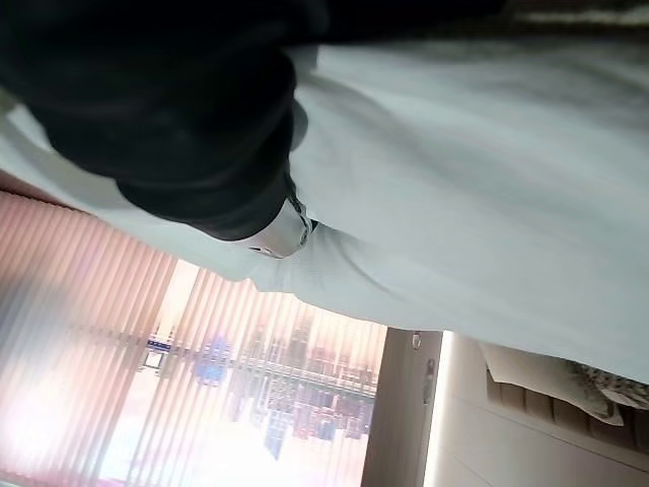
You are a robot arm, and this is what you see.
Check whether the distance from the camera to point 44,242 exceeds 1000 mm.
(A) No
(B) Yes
B
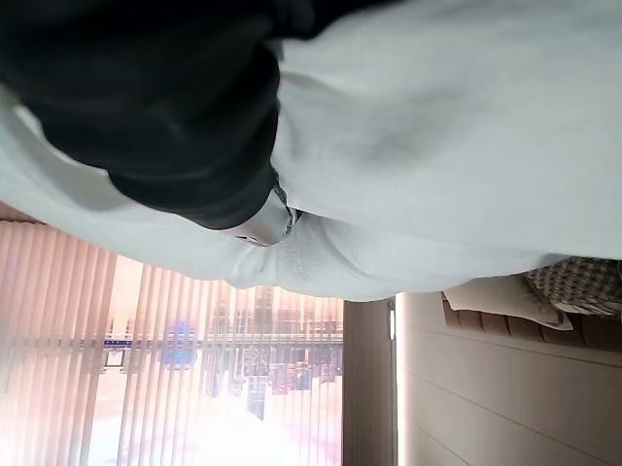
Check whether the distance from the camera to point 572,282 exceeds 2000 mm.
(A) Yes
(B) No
B
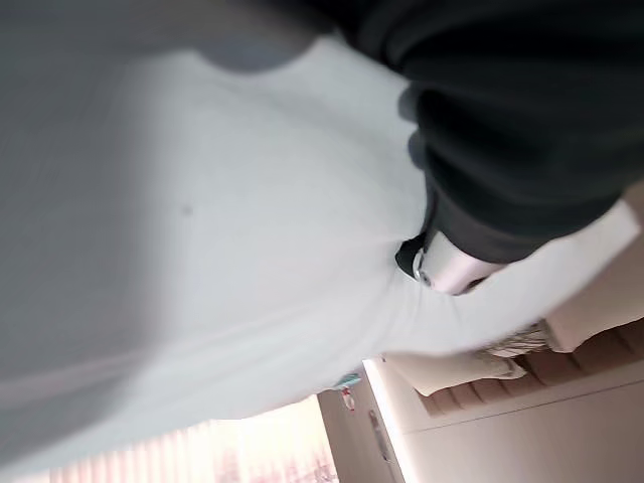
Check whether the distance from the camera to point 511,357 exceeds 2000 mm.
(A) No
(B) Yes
A
